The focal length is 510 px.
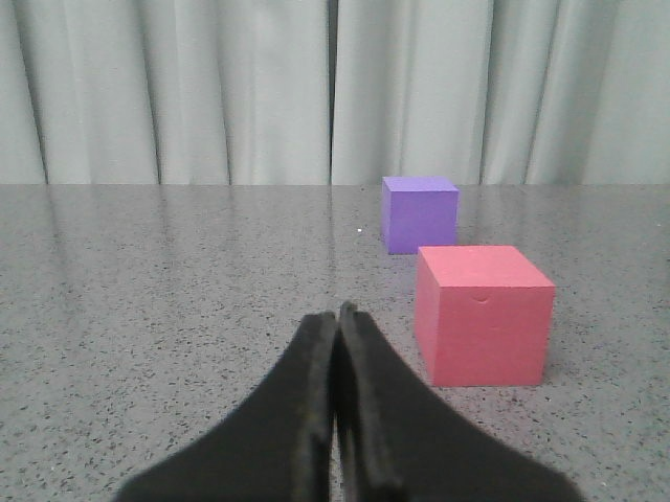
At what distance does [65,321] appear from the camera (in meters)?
0.353

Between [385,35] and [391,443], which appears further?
[385,35]

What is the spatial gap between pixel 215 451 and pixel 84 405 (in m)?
0.247

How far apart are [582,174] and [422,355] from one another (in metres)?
0.544

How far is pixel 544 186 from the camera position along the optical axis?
72.3 cm

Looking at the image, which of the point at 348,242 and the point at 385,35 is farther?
the point at 385,35

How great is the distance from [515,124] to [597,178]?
0.495 feet

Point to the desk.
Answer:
(158, 313)

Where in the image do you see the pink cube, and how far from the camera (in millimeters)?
[483,313], 274 millimeters

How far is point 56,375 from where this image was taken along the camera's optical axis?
0.295 metres

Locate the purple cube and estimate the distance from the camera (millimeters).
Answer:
(419, 211), 462 millimeters

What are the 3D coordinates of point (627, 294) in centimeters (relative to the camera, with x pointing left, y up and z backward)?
(-22.5, -4.9, -40.1)

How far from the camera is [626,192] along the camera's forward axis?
2.282ft

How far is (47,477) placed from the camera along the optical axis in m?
0.224

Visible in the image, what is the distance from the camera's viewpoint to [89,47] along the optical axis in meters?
0.630

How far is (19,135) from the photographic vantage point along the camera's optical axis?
26.24 inches

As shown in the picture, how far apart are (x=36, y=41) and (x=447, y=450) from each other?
73.9 centimetres

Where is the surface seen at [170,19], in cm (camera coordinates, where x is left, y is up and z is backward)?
(20.4, 26.0, -64.0)

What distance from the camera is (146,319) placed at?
355 mm

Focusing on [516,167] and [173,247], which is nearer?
[173,247]
